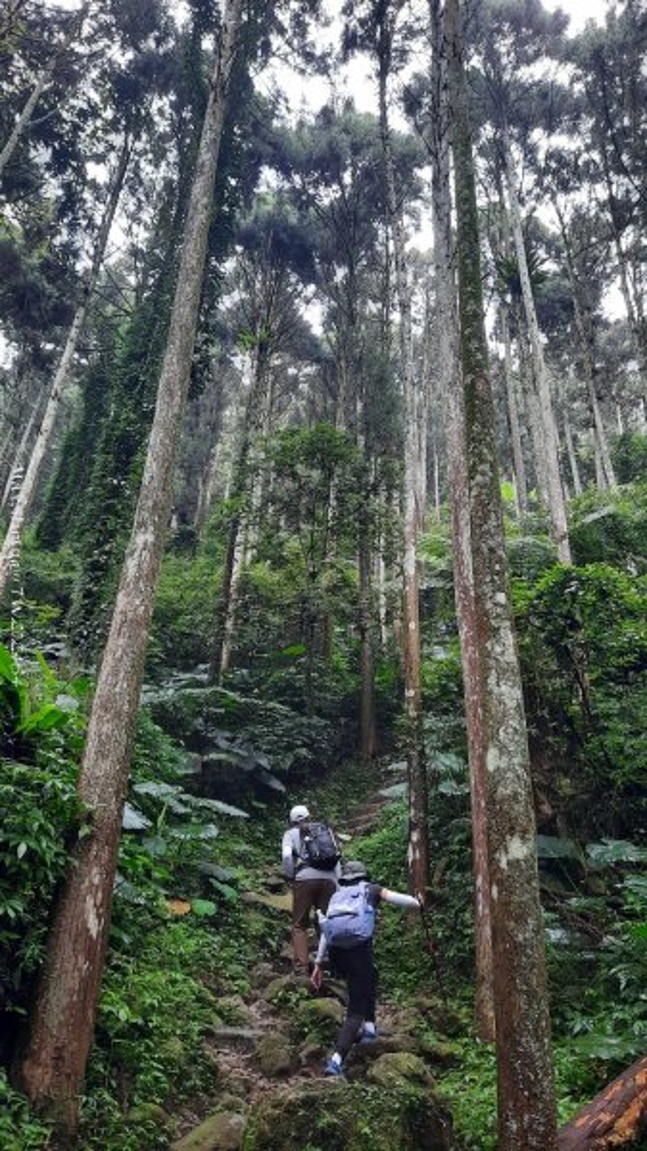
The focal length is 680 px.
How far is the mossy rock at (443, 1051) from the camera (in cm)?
524.6
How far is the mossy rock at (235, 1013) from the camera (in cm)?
566.0
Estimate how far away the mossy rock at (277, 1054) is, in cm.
506.6
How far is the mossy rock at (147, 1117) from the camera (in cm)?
399.5
